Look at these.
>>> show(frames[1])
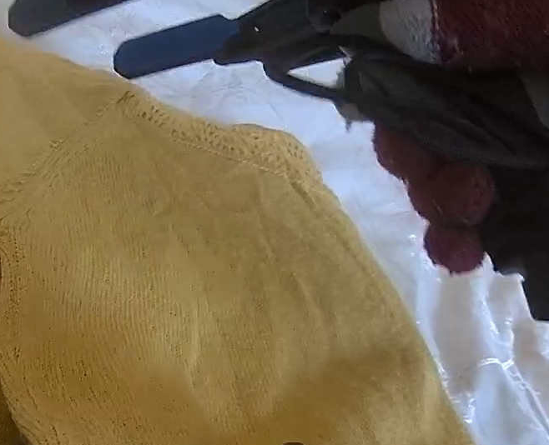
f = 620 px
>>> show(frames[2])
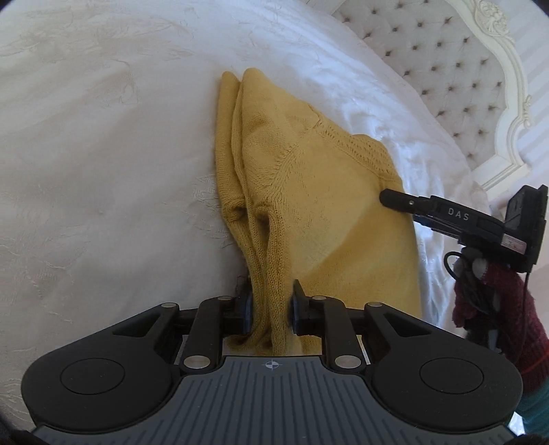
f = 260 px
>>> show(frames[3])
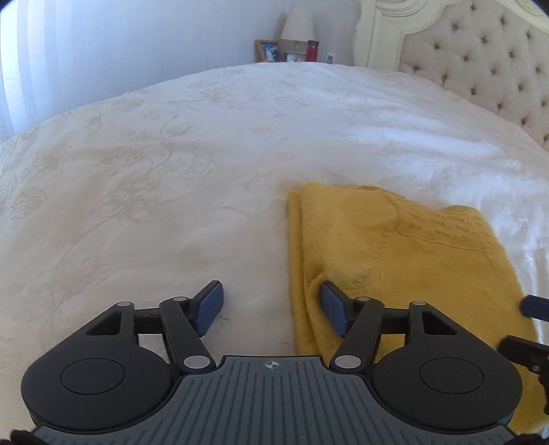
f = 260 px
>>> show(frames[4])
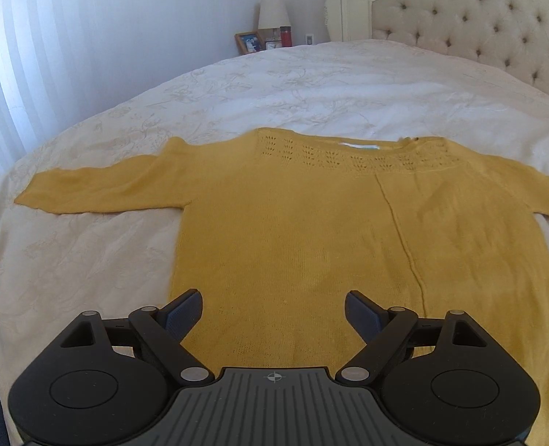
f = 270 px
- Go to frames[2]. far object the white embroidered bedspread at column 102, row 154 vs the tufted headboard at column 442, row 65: tufted headboard
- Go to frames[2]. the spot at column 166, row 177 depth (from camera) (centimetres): 16
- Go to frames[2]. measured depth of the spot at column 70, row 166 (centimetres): 12
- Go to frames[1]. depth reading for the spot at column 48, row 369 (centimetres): 13
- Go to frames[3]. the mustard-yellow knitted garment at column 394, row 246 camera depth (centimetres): 16
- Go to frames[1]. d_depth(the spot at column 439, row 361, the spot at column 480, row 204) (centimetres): 12
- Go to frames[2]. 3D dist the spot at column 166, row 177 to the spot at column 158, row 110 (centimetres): 7
